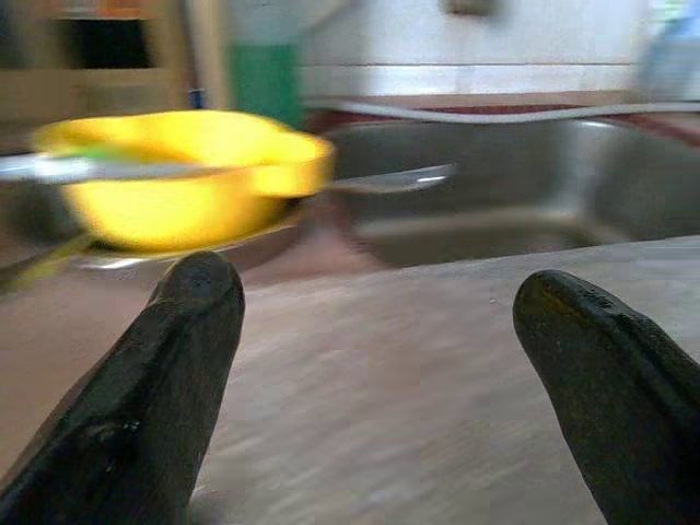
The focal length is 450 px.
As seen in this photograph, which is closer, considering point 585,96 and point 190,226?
point 190,226

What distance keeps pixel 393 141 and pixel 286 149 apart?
11.38 inches

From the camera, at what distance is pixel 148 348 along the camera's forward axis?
6.5cm

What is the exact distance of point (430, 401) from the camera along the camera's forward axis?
0.482ft

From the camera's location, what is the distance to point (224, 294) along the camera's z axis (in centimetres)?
8.7

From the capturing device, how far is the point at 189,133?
0.276 meters

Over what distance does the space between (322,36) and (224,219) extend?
1.298 ft

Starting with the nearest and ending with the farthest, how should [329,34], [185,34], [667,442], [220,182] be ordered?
1. [667,442]
2. [220,182]
3. [185,34]
4. [329,34]

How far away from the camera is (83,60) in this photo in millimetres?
329

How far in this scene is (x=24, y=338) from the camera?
18.7 centimetres

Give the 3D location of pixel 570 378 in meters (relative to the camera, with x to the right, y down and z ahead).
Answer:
(0.040, 0.022, 0.083)

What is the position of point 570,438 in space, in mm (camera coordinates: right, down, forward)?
(40, 34, 84)

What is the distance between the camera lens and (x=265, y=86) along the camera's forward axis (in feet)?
1.192

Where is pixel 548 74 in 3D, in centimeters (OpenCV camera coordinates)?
(26.5, -25.6, 61.3)

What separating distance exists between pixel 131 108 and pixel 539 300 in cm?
36.2

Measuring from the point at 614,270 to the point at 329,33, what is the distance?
0.439 m

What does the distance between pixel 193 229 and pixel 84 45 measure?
0.733 feet

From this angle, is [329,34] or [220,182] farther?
[329,34]

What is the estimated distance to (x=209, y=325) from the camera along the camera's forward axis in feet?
0.257

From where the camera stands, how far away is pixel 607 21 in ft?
1.946

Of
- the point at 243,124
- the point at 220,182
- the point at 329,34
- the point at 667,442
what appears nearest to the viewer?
the point at 667,442

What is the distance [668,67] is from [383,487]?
0.618 m

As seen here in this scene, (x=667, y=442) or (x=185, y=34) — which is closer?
(x=667, y=442)
